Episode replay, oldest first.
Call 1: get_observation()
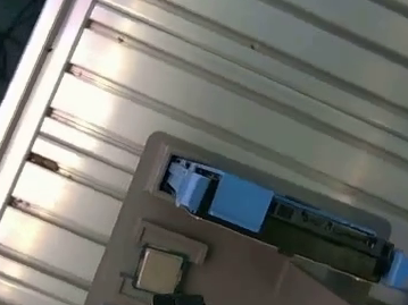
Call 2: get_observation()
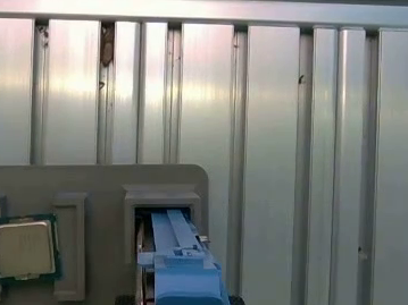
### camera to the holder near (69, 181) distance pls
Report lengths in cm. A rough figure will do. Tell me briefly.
25 cm from the camera.

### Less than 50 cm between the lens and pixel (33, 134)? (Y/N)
Y

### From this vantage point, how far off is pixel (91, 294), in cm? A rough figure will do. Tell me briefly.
Roughly 26 cm.

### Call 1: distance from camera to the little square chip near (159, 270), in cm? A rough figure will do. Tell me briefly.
Around 35 cm.

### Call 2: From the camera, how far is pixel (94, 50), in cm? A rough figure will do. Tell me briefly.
26 cm or so.

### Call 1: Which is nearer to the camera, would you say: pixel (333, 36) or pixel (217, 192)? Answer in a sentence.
The nearer one is pixel (217, 192).

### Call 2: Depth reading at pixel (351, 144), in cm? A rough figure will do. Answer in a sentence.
That's 28 cm.

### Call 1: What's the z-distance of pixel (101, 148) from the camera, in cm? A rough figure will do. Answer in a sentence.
Pixel (101, 148) sits about 36 cm away.

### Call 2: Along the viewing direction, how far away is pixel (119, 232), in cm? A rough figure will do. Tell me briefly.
26 cm from the camera.

